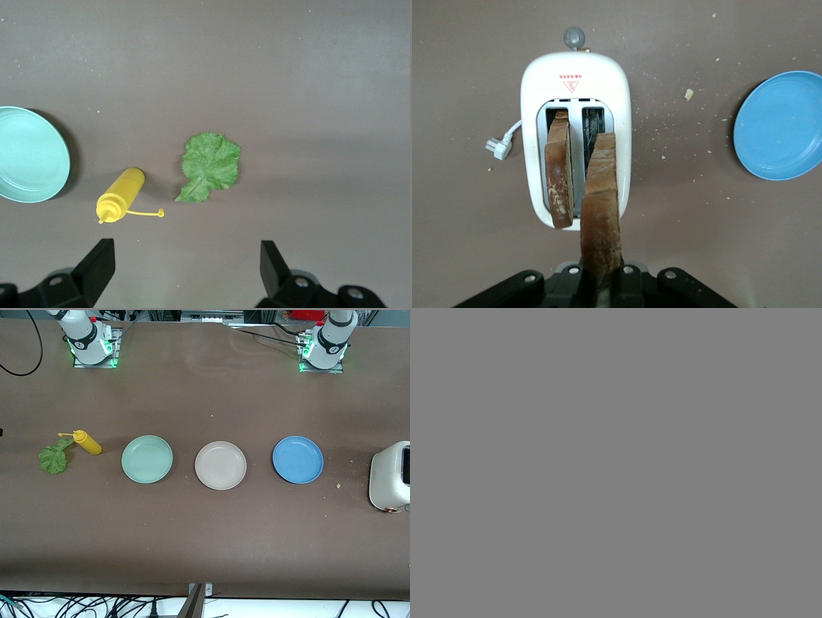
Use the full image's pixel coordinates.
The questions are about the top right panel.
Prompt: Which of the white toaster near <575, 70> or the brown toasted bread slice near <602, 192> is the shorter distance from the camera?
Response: the brown toasted bread slice

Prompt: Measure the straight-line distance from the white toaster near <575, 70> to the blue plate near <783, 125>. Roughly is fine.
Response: 16 in

